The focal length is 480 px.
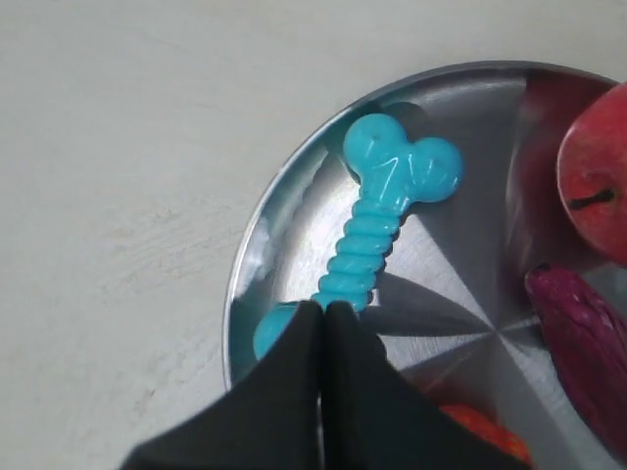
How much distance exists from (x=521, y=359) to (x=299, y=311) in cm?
16.1

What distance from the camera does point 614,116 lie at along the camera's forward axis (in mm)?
185

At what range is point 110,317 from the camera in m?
0.250

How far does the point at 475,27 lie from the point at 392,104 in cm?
6.4

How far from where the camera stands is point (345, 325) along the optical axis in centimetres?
10.1

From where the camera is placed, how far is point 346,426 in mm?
66

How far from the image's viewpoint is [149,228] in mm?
254

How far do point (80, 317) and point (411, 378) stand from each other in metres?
0.170

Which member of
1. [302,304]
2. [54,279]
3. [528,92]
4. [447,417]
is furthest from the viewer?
[54,279]

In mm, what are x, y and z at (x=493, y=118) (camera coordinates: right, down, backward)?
(87, -46, -234)

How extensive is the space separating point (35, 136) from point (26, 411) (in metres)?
0.145

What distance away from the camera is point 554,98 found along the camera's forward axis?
22.8 centimetres

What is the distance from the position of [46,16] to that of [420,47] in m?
0.210

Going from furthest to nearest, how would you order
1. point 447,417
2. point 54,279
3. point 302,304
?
point 54,279
point 302,304
point 447,417

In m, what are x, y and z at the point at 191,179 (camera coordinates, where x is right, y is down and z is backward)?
(-0.064, -0.019, -0.254)

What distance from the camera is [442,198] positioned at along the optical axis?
222 millimetres

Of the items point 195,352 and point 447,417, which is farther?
point 195,352

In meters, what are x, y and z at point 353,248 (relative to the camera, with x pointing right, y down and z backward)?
(0.018, 0.015, -0.219)

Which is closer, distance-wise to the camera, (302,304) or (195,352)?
(302,304)

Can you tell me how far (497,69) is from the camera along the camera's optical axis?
0.229m

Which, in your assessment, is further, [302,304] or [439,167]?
[439,167]

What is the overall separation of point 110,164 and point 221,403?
21.9 centimetres

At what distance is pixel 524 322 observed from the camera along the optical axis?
0.744ft
